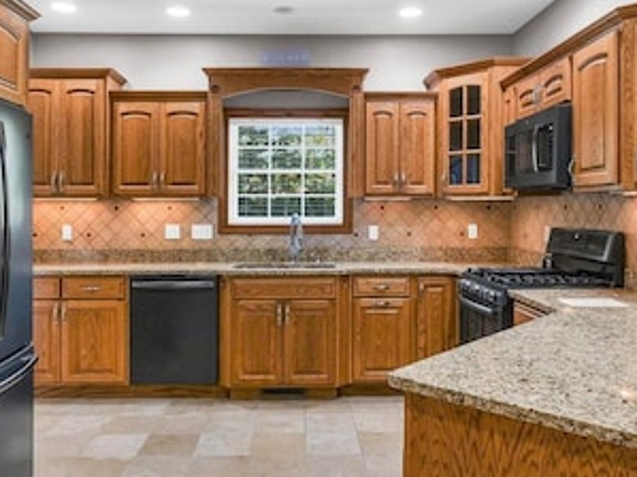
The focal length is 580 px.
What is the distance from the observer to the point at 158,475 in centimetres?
304

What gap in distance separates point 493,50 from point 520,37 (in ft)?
0.78

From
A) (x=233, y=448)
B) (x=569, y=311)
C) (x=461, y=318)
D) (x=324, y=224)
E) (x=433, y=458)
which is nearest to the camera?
(x=433, y=458)

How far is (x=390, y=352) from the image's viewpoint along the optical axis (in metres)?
4.29

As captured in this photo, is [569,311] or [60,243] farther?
[60,243]

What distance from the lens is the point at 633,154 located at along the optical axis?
8.71ft

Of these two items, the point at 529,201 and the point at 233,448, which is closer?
the point at 233,448

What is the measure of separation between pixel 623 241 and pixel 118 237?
12.0 ft

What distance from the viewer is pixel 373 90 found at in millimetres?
4709

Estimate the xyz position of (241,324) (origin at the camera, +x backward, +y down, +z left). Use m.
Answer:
(-4.20, 0.60, 0.54)

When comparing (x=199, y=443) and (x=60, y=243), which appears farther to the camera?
(x=60, y=243)

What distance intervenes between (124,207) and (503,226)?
3.13 meters

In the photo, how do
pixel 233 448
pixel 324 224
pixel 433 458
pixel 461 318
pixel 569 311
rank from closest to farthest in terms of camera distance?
1. pixel 433 458
2. pixel 569 311
3. pixel 233 448
4. pixel 461 318
5. pixel 324 224

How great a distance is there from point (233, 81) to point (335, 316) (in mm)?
1940

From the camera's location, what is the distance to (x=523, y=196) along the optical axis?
4406 millimetres

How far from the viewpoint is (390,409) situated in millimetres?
4071

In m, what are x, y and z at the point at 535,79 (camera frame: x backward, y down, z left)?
(-3.63, -1.01, -1.37)

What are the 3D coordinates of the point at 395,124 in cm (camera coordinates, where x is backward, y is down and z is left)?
(-456, -91, -61)

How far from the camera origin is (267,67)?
15.1 ft

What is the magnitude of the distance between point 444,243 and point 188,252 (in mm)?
2111

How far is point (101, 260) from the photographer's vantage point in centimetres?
474

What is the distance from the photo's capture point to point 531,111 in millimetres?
3699

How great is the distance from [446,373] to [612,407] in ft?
1.17
